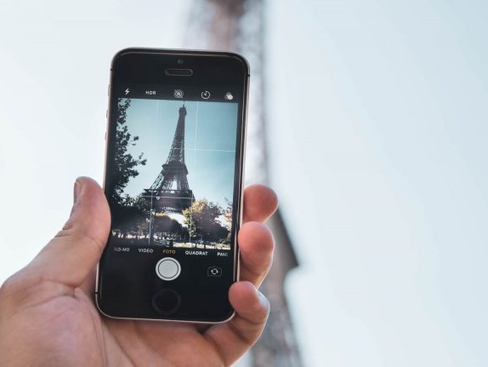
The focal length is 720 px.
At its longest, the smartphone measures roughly 12.3 cm.
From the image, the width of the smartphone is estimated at 6.2 cm.
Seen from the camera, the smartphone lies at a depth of 33.0 cm.
